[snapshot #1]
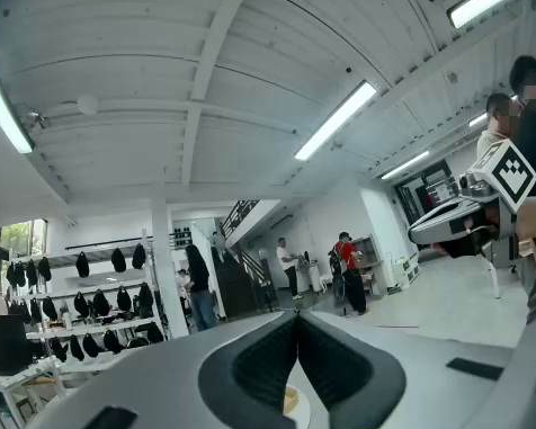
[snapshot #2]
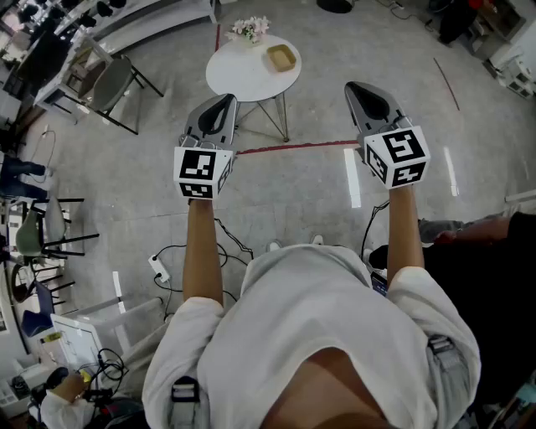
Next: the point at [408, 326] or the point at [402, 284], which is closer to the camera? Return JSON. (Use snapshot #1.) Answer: {"answer": "point at [408, 326]"}
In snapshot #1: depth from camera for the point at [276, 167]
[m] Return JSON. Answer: {"answer_m": 3.00}
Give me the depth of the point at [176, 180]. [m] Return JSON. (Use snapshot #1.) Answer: {"answer_m": 2.66}
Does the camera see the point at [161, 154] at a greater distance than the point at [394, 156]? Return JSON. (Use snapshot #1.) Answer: {"answer": false}
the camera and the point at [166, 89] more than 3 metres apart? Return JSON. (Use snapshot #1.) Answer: {"answer": false}
